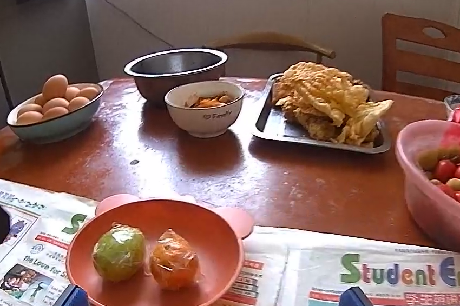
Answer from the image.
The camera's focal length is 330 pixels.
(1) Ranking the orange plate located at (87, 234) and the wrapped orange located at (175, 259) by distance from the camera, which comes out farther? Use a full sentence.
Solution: Comparing the orange plate located at (87, 234) with the wrapped orange located at (175, 259), the object at greater depth is the orange plate.
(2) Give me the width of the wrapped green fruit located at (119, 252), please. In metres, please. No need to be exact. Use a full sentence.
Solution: To grasp the wrapped green fruit located at (119, 252), the gripper must open about 0.04 m.
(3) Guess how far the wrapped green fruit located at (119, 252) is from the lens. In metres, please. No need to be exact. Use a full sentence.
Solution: From the lens, the wrapped green fruit located at (119, 252) is about 0.26 m away.
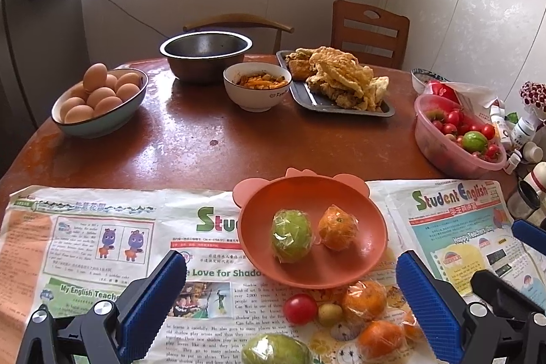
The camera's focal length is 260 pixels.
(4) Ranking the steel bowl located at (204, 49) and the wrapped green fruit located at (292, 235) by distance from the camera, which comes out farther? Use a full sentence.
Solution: Comparing the steel bowl located at (204, 49) with the wrapped green fruit located at (292, 235), the object at greater depth is the steel bowl.
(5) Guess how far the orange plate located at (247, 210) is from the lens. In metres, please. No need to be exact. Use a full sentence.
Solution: From the lens, the orange plate located at (247, 210) is about 0.26 m away.
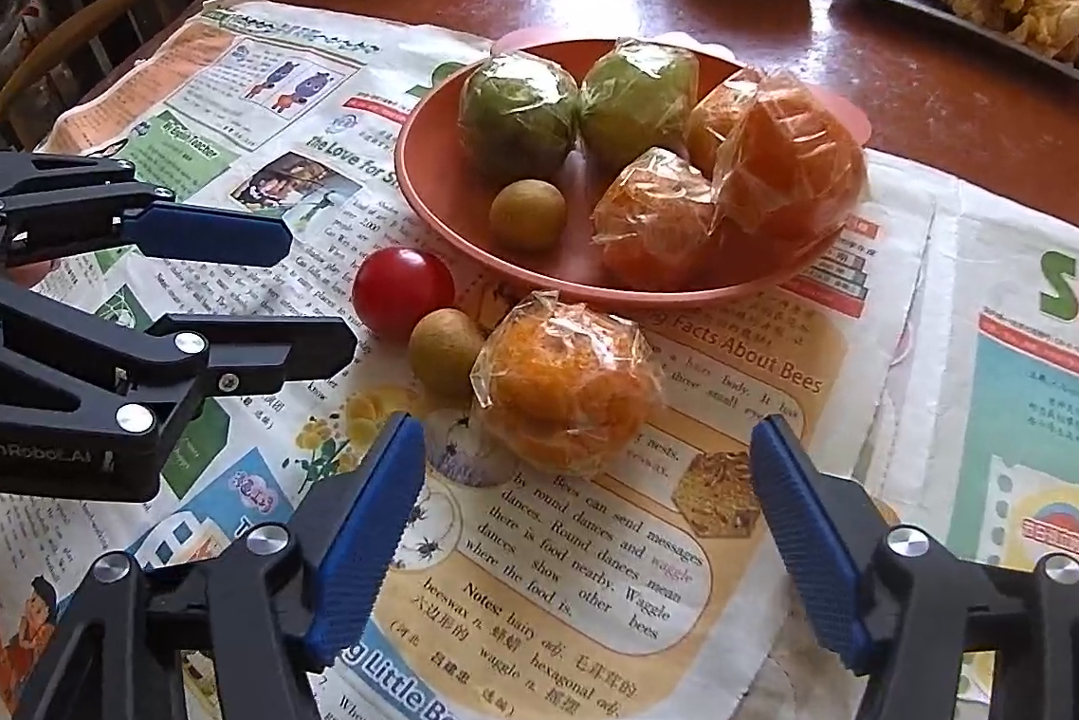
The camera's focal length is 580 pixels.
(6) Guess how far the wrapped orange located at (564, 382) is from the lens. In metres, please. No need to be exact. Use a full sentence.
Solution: From the lens, the wrapped orange located at (564, 382) is about 0.12 m away.
